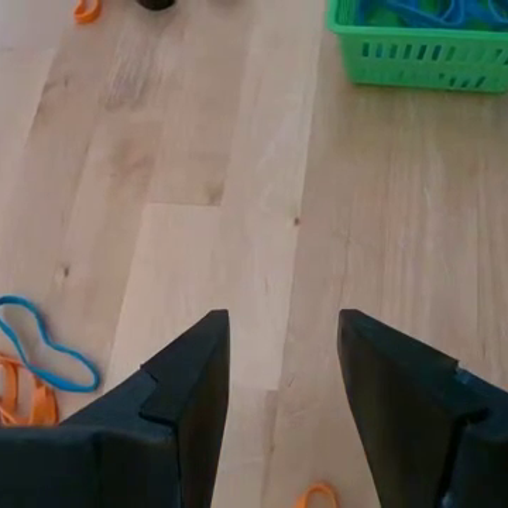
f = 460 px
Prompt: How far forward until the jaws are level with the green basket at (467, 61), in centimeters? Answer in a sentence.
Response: Depth-wise, along the approach, the green basket at (467, 61) lies in front of the fingers by 15.5 cm.

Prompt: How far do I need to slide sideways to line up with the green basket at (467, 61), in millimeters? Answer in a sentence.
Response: Relative to the jaws, the side-to-side position of the green basket at (467, 61) is 103 mm right.

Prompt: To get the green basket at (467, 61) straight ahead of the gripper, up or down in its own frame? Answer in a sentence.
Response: To aim directly at the green basket at (467, 61), the end effector must shift, in its own frame, up.

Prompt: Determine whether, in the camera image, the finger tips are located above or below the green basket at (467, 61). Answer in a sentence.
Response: The finger tips appear below the green basket at (467, 61) in the camera image.

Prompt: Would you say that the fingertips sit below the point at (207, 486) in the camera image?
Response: No.

